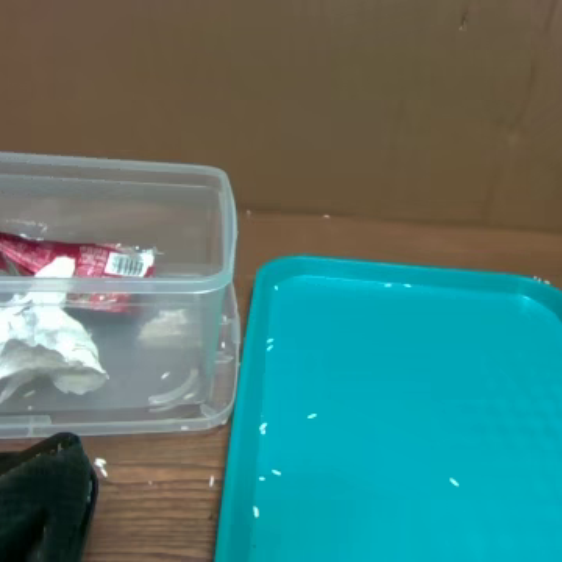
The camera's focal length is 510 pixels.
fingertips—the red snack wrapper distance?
371 mm.
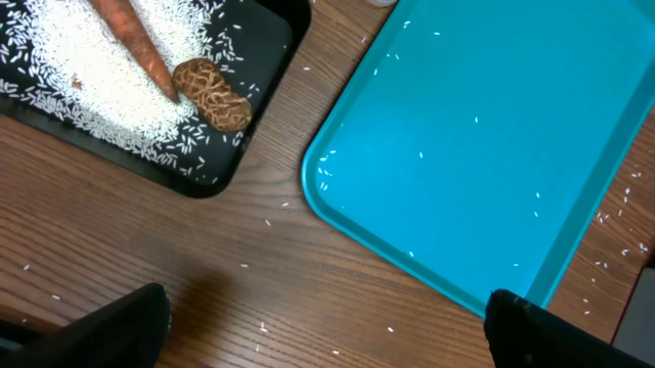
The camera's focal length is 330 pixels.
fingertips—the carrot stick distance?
265 mm.
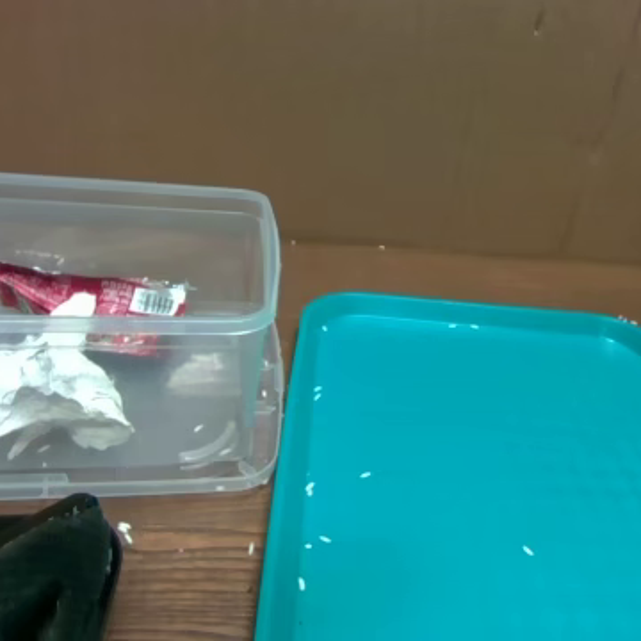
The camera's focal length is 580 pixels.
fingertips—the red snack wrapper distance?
370 mm.
